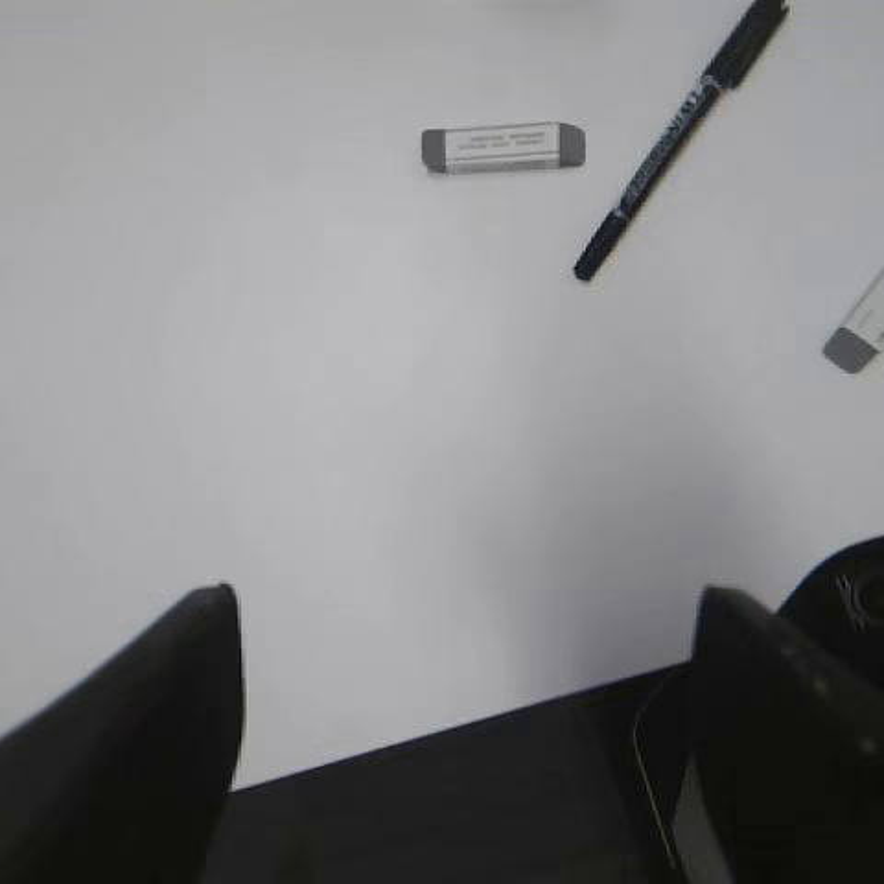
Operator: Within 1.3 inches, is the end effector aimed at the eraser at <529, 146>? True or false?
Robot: false
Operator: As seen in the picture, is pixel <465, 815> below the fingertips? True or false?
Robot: true
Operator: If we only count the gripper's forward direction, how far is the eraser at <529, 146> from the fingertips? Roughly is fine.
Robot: 28 centimetres
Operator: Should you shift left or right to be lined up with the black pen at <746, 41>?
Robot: right
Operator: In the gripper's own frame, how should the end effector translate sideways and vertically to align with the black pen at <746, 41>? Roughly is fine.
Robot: right by 11 centimetres / up by 8 centimetres
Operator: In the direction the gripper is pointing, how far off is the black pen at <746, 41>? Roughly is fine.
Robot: 29 centimetres
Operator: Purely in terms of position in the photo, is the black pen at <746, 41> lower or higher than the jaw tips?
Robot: higher
